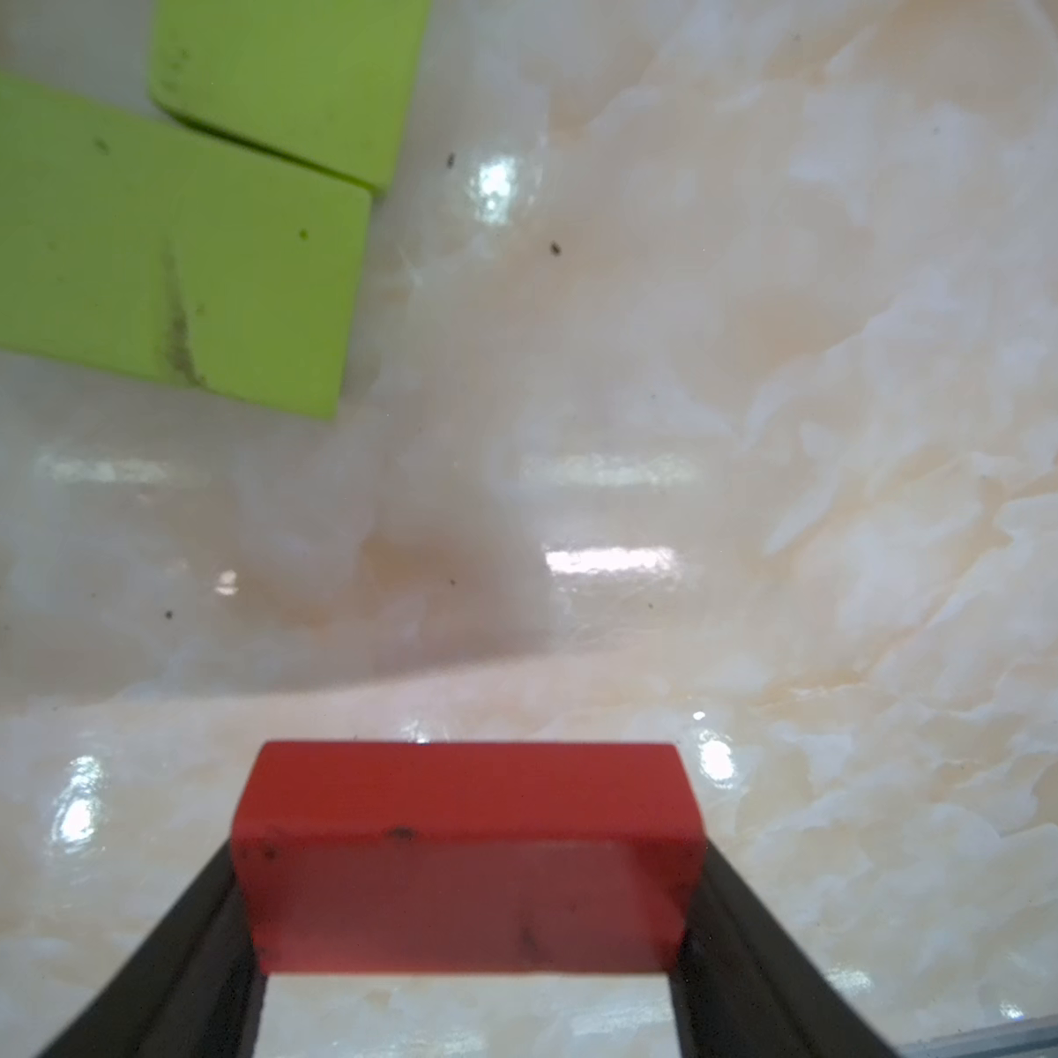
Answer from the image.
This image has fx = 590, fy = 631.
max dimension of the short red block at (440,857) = 0.060 meters
